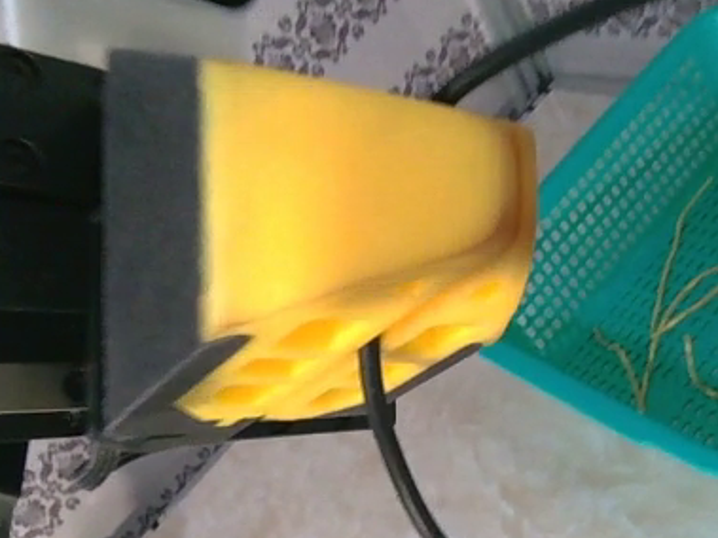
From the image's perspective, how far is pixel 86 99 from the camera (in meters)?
0.133

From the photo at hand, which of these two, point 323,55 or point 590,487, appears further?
point 323,55

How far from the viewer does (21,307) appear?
12.6cm

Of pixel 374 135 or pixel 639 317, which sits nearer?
pixel 374 135

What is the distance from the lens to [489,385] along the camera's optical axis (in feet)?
1.990

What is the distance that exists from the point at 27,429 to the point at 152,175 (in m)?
0.061

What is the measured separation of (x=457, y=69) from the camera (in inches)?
33.73

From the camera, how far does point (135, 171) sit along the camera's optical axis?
0.107 m

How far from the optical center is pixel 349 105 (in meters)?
0.088

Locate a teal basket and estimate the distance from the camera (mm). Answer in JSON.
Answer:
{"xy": [658, 173], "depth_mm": 604}

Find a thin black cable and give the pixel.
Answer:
[421, 502]

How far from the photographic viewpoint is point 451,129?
0.288 ft

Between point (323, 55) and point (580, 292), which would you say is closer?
point (580, 292)

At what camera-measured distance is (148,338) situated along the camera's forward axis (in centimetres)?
9.9

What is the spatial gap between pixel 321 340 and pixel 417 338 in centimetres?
1.7

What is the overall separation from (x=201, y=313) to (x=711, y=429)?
471 millimetres

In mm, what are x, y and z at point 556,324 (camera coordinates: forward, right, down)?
(583, 155, 45)

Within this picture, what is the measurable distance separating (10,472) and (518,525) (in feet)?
1.238

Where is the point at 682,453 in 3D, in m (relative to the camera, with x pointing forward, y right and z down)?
(0.369, 0.166, 0.094)
